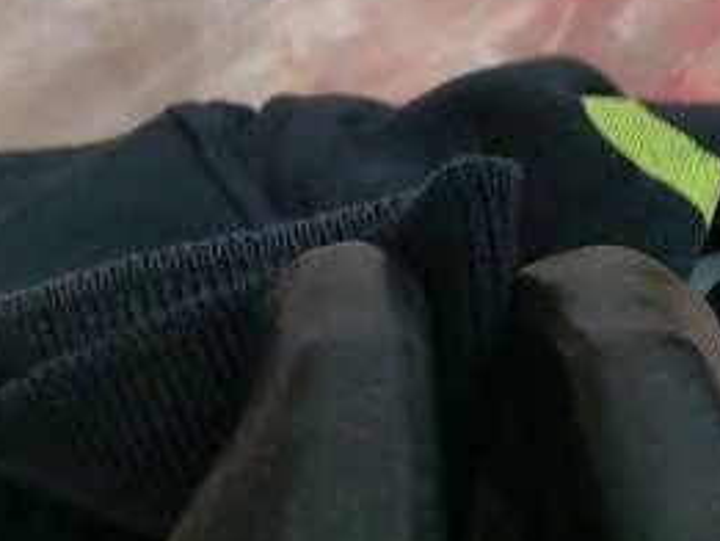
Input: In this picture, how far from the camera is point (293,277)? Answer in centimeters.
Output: ~8.8 centimeters
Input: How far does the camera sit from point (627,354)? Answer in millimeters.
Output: ~72 millimeters
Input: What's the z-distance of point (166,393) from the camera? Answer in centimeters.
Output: ~10.8 centimeters
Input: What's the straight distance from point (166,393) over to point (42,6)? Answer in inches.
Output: ~13.3 inches
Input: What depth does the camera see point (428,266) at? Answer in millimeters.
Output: ~94 millimeters
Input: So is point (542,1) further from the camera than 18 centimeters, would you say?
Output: Yes
